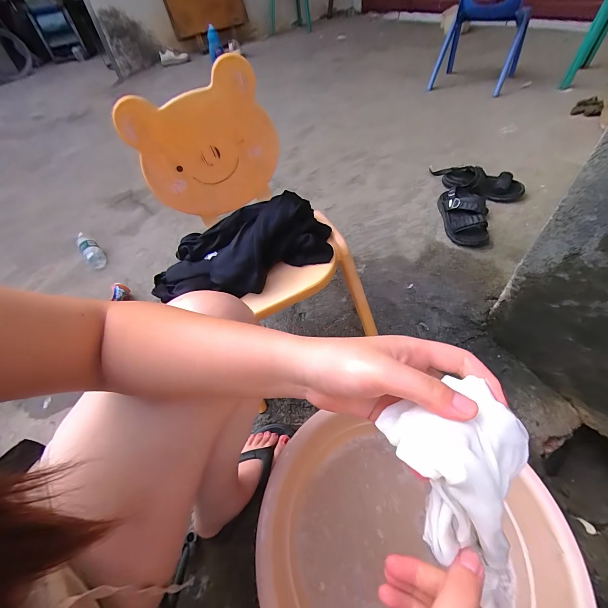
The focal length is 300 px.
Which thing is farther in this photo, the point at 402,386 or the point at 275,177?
the point at 275,177

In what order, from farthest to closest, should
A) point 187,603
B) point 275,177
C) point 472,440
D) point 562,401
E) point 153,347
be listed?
point 275,177
point 562,401
point 187,603
point 153,347
point 472,440

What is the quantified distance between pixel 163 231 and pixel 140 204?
0.255 metres

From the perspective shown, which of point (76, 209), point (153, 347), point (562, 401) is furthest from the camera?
point (76, 209)

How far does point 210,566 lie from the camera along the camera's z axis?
0.548m

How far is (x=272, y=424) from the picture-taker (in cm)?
69.3

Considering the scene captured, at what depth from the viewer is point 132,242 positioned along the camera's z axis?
1.119 metres

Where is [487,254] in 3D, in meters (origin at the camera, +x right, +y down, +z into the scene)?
(0.485, -0.131, 0.789)

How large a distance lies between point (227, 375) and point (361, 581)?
0.478 meters

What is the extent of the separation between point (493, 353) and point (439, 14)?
248.5 centimetres

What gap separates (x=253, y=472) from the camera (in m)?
0.584

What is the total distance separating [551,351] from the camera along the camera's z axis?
61.8 cm

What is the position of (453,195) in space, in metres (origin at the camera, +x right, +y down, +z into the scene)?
(0.433, -0.315, 0.864)

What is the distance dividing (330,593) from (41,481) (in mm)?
500

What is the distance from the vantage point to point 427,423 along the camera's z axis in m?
0.192

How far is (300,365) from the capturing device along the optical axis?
0.722ft

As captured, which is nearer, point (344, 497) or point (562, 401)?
point (344, 497)

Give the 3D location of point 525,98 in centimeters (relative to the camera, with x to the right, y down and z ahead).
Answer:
(96.0, -89.1, 129.4)

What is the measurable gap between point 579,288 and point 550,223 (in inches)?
4.95

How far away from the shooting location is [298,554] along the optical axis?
520mm

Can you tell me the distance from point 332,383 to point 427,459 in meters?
0.073

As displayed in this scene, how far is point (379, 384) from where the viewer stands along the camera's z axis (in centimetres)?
19.5
